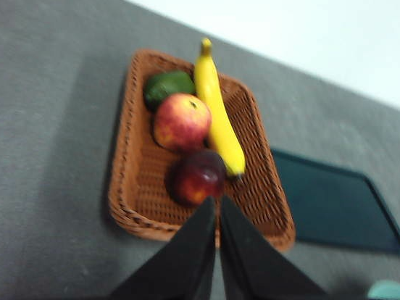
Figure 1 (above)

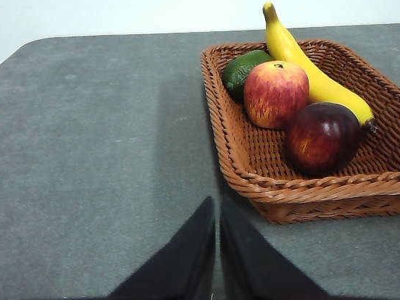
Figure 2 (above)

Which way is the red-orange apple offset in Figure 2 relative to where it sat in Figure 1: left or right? right
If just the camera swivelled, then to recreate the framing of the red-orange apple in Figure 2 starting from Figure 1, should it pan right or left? left
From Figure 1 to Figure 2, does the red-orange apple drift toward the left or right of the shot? right
